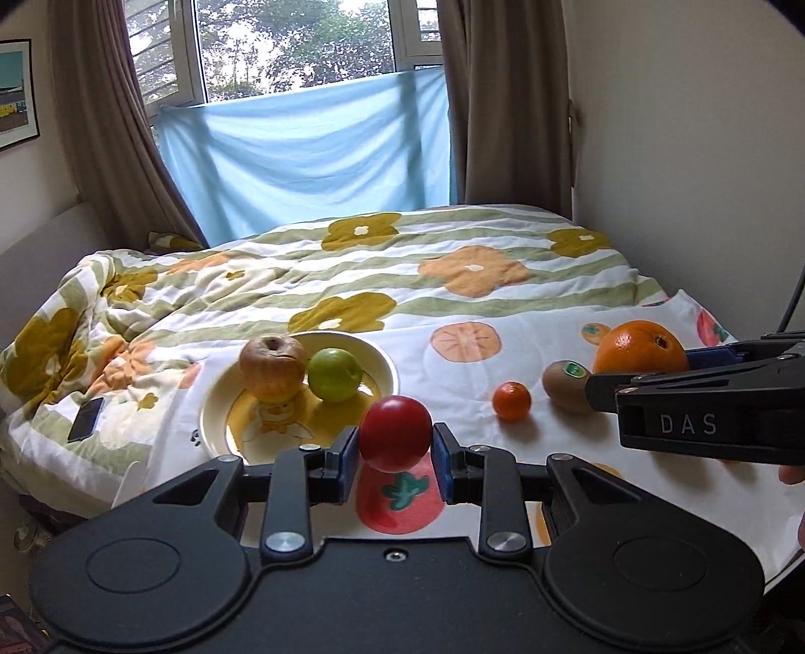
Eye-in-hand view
Q: Is the cherry tomato at (x=395, y=432) found to the left or right of the wrinkled brown apple at (x=272, y=361) in this wrist-cam image?
A) left
B) right
A: B
Q: Is the green apple at (x=333, y=371) narrow enough for gripper fingers that max out at 70 mm?
A) Yes
B) No
A: A
Q: Is the green apple at (x=333, y=371) farther from the camera than the cherry tomato at (x=395, y=432)? Select farther if so, closer if not.
A) farther
B) closer
A: A
